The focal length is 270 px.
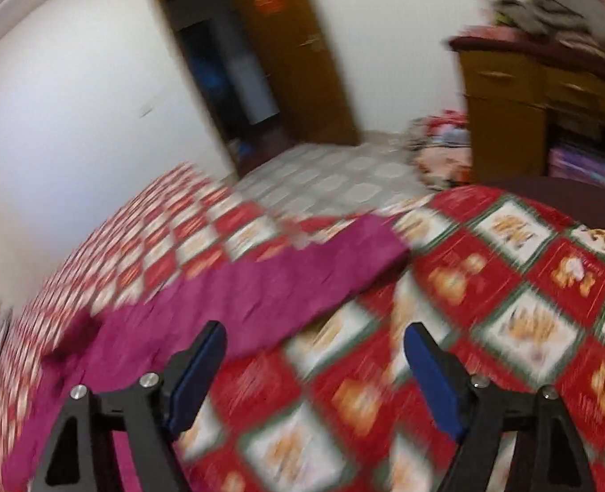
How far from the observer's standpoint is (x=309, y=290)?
254 mm

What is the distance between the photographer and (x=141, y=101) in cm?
154.0

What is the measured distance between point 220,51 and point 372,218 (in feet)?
9.236

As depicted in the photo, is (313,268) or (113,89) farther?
(113,89)

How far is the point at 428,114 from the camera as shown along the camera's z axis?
4.922 feet

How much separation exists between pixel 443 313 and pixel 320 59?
7.217ft

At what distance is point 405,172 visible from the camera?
1.432 m

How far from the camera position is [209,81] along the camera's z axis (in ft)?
7.243

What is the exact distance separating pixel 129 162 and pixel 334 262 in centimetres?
201.1

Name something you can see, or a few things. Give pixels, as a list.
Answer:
- wooden dresser [564,97]

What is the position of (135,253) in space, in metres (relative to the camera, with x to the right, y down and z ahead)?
(-0.355, 0.013, 0.504)

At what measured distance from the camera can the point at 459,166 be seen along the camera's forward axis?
1101mm

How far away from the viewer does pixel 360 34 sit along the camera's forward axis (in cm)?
144.3

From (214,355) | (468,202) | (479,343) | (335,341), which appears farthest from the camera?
(468,202)

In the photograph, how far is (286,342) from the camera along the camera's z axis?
0.731 ft

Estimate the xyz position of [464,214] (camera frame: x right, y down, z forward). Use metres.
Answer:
(0.175, -0.035, 0.260)

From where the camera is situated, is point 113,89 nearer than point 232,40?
Yes

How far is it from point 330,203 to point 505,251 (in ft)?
4.164
